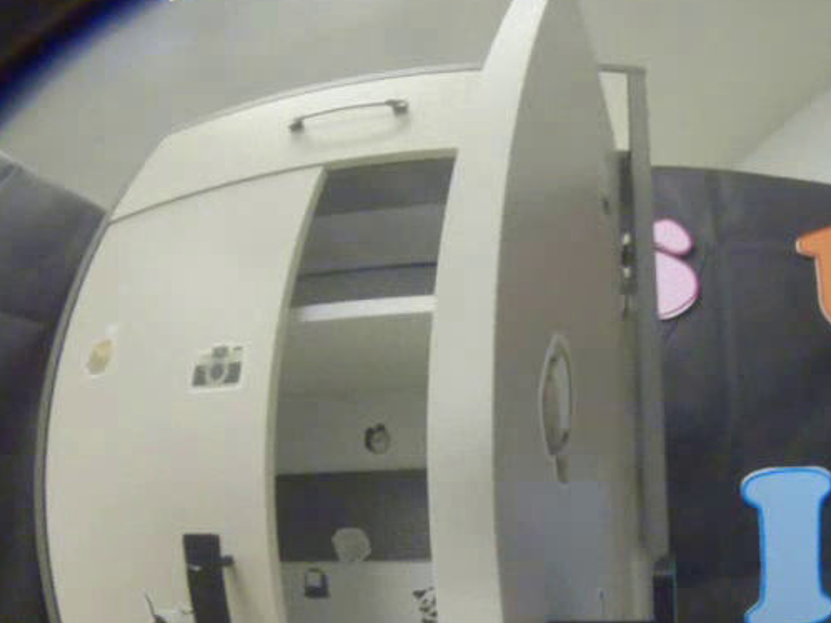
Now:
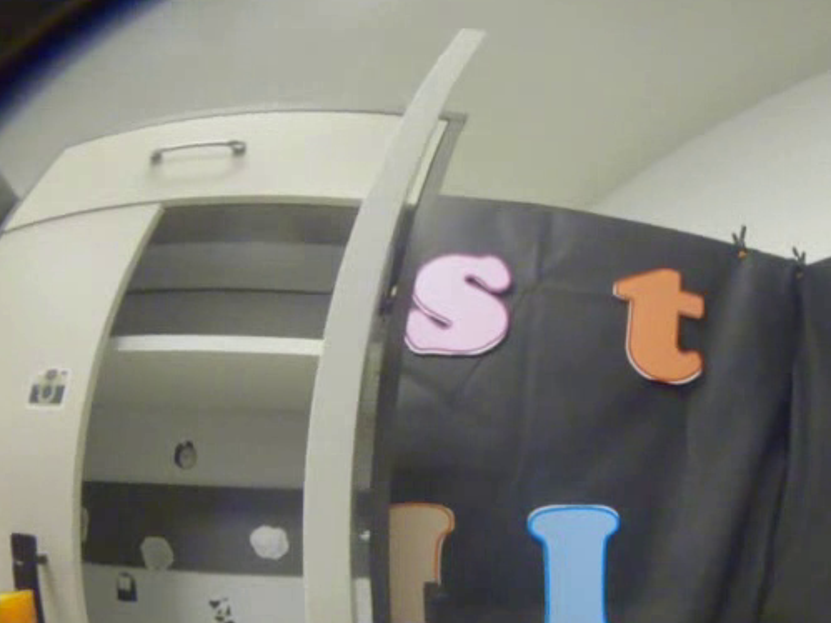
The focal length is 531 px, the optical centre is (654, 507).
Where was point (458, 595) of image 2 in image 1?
[680, 567]
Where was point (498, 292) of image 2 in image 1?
[681, 254]
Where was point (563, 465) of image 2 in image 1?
[772, 427]
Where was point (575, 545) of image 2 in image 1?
[789, 510]
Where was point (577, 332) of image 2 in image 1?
[767, 291]
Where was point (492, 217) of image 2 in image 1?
[654, 181]
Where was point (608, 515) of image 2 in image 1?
[821, 476]
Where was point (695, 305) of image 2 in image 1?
out of view
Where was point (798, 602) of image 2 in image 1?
out of view
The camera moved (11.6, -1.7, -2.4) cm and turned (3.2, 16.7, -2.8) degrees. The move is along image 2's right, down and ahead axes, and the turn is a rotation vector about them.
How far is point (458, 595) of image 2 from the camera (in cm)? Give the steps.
Same point in image 1: (680, 567)
Lens distortion: too large to triangulate
Depth ≈ 93.0 cm
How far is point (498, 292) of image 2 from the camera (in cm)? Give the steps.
Same point in image 1: (681, 254)
Lens distortion: too large to triangulate
Depth ≈ 94.8 cm
